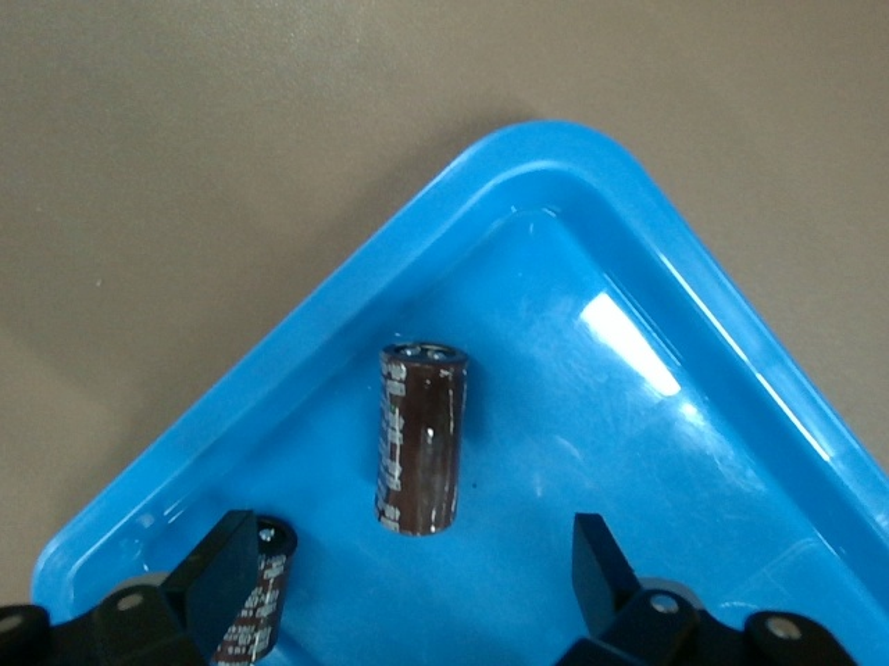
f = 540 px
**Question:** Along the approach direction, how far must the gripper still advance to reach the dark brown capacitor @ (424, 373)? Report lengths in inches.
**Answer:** Close to 0.3 inches.

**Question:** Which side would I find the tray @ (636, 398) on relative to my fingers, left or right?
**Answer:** Easy: right.

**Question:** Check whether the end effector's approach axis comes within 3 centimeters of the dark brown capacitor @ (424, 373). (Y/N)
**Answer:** N

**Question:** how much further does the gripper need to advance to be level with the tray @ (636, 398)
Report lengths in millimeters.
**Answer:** Around 38 millimeters forward.

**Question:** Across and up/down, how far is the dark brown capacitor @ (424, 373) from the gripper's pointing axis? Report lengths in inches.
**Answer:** It's 0.1 inches right and 2.0 inches up.

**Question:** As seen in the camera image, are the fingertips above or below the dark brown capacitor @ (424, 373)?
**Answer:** In the camera image, the fingertips are below the dark brown capacitor @ (424, 373).

